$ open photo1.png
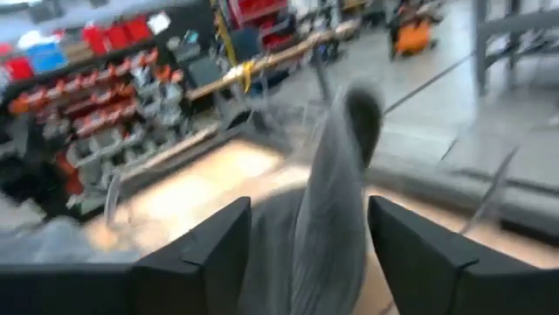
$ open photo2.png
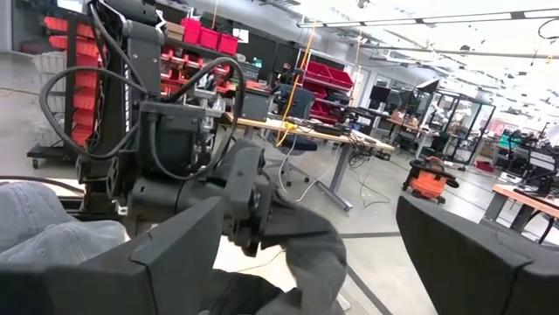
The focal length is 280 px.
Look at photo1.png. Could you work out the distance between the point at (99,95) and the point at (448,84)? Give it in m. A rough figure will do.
2.9 m

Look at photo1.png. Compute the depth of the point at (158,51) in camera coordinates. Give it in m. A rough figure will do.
2.0 m

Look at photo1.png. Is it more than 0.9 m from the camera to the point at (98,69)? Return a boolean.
true

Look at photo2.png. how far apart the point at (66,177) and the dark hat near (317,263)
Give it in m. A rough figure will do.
2.5 m

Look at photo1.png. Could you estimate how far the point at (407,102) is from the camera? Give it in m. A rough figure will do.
2.5 m

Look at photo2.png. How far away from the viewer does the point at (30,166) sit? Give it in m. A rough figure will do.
2.1 m

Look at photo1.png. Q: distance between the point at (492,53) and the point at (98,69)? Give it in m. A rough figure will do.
2.9 m

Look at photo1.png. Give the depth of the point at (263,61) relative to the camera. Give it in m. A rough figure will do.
2.4 m

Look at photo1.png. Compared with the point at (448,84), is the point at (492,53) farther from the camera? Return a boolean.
false

